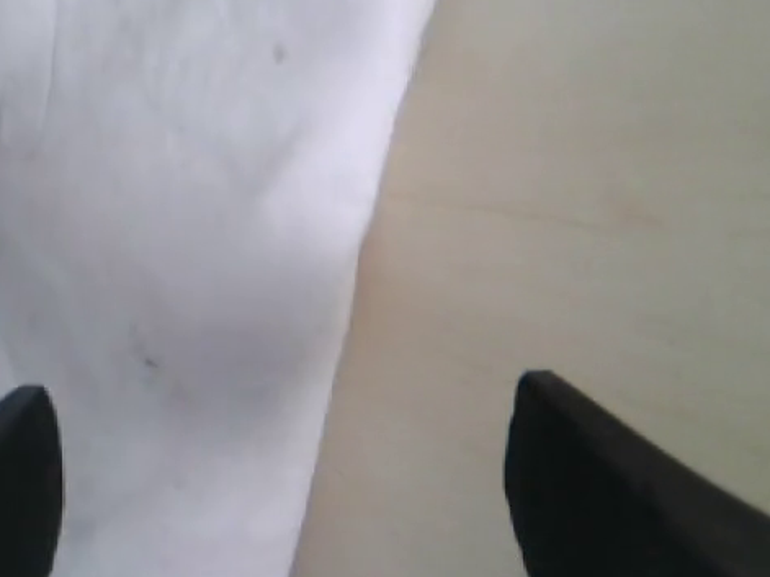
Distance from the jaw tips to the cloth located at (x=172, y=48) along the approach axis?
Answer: about 9.9 cm
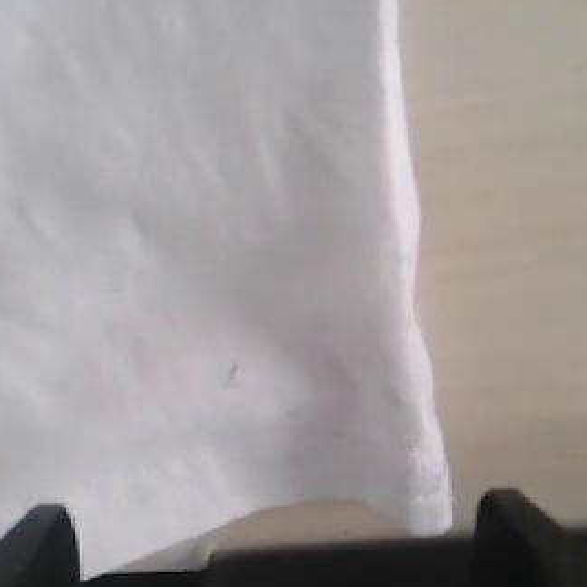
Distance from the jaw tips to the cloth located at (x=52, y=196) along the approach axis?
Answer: about 5.2 cm
